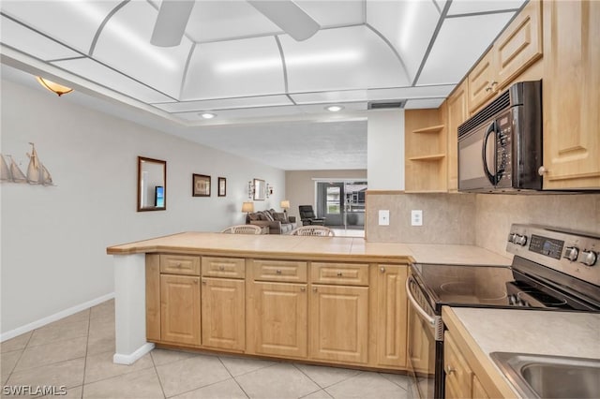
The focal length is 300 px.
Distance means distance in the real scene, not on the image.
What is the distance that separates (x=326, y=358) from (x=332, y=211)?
32.1 ft

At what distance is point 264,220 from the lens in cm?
763

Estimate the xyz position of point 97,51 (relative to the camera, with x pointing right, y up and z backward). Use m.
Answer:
(-1.25, 0.91, -1.85)

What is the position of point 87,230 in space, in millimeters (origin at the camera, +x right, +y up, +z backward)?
(-2481, -367, -3516)

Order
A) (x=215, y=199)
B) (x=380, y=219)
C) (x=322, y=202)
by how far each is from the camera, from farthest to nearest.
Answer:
(x=322, y=202) → (x=215, y=199) → (x=380, y=219)

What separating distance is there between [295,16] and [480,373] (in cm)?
149

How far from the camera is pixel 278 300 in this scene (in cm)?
223

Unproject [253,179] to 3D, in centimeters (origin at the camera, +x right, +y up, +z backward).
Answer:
(-134, 58, -872)

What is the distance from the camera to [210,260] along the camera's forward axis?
234 centimetres

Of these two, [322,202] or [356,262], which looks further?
[322,202]

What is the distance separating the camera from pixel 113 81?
2.20 m

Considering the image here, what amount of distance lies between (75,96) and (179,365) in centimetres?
287

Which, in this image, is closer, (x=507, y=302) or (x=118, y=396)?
(x=507, y=302)

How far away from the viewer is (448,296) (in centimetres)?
134

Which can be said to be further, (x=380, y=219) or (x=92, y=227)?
(x=92, y=227)

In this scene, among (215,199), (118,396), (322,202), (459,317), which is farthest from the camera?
(322,202)

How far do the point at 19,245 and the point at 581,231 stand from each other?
419 cm

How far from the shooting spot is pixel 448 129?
234cm

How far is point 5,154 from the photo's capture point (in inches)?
106

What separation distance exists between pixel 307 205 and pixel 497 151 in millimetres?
9963

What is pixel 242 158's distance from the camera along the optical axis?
790cm

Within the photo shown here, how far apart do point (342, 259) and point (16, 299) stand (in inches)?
120

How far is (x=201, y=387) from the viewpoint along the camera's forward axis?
2.03 meters
